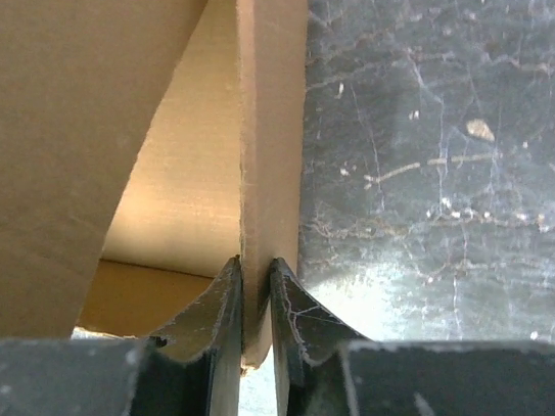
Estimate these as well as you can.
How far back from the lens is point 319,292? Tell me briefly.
Judging by eye, point 319,292 is 7.2 inches from the camera.
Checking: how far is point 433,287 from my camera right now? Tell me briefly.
The range from the camera to point 433,287 is 6.1 inches.
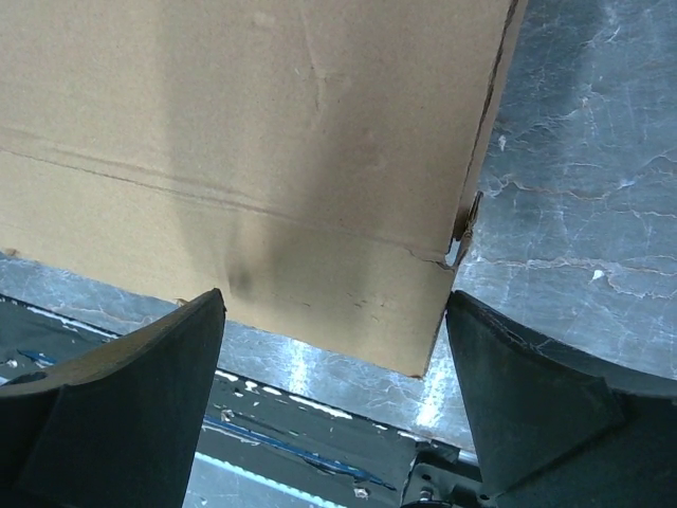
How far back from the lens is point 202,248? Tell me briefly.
Judging by eye, point 202,248 is 5.6 inches from the camera.
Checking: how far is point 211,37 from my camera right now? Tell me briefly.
The range from the camera to point 211,37 is 4.3 inches.
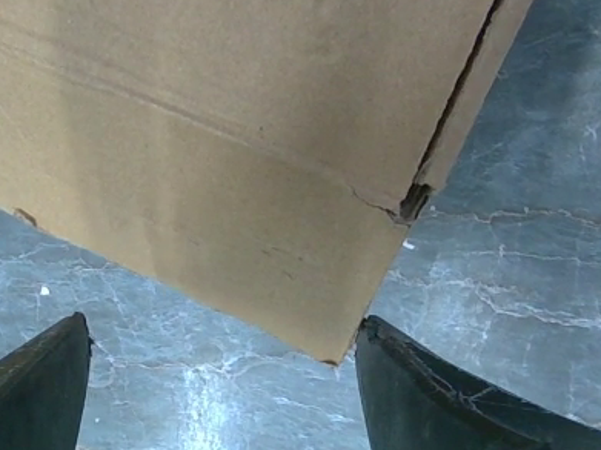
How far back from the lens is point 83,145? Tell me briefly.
Judging by eye, point 83,145 is 5.7 inches from the camera.
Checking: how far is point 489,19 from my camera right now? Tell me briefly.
The range from the camera to point 489,19 is 4.1 inches.
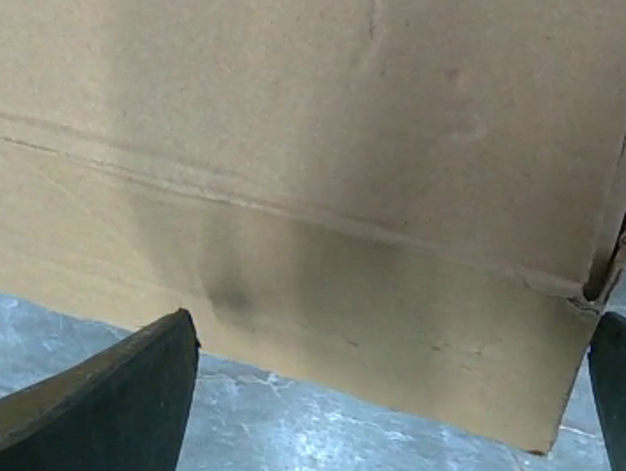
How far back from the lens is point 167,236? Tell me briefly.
Judging by eye, point 167,236 is 5.6 inches from the camera.
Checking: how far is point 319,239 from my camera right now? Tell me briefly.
The range from the camera to point 319,239 is 5.0 inches.
